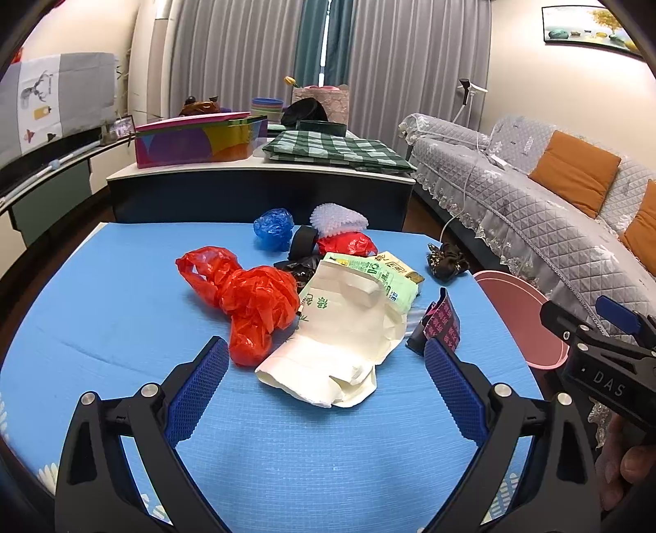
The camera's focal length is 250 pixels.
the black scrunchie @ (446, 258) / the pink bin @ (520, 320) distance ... 31 centimeters
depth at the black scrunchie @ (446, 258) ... 33 centimeters
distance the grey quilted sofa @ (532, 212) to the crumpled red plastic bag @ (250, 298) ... 84 centimeters
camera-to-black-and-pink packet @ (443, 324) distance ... 23 centimeters
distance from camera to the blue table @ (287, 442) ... 16 centimeters
